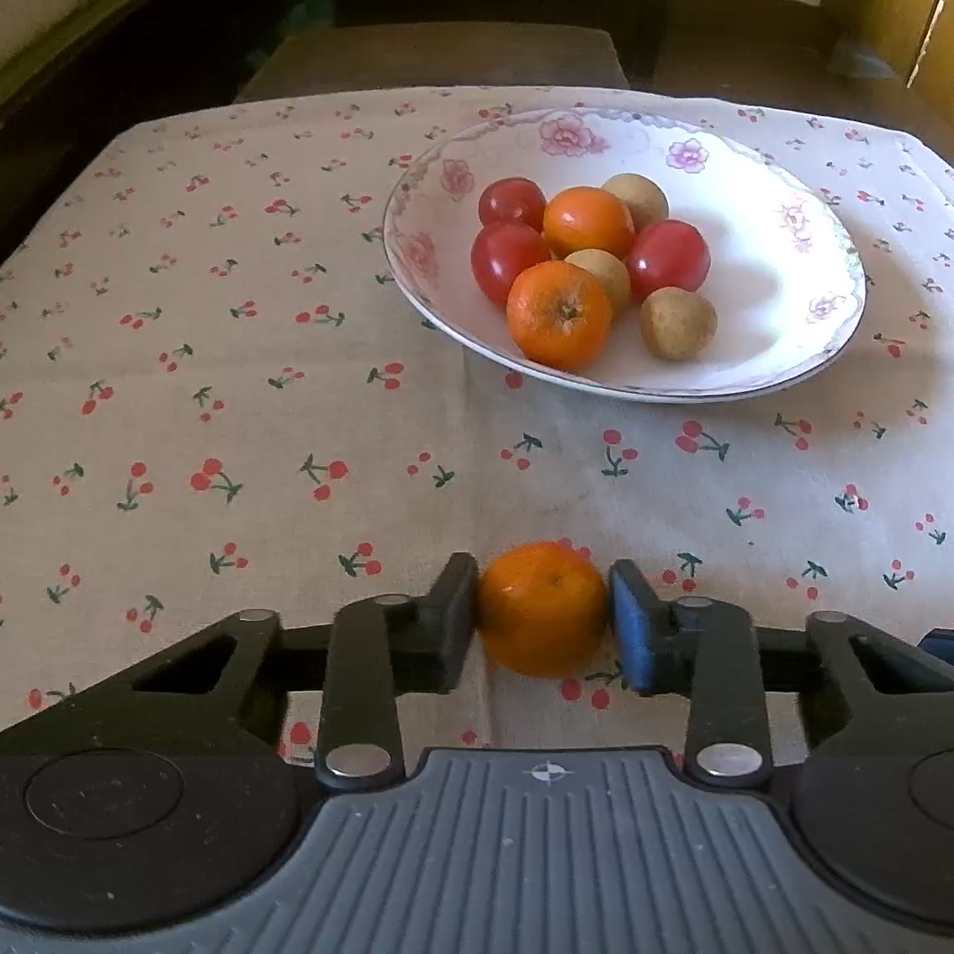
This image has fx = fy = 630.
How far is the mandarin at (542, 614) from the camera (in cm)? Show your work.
True size ≈ 3.2 cm
Edge pixels: (542, 541), (542, 676)
Size in pixels = 676 - 541 = 135 px
Distance from the camera = focal length × true size / size in pixels = 630 × 3.2 / 135 = 14.9 cm
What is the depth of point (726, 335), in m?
0.230
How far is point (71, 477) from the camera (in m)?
0.172
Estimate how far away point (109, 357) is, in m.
0.204
